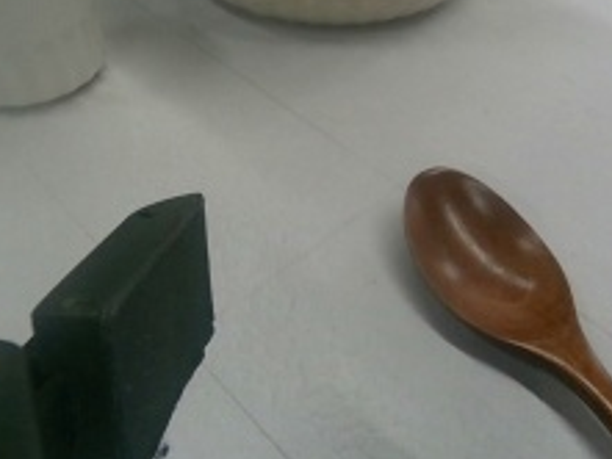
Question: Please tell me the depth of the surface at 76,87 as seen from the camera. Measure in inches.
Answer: Around 9.7 inches

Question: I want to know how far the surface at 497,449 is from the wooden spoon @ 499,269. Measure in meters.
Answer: Around 0.050 meters

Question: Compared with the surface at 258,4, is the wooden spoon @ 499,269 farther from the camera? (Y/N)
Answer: N

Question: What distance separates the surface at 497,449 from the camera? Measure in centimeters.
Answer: Around 15.4 centimeters

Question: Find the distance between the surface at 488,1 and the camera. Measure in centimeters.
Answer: Around 30.8 centimeters

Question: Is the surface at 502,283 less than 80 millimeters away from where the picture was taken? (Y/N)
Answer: N

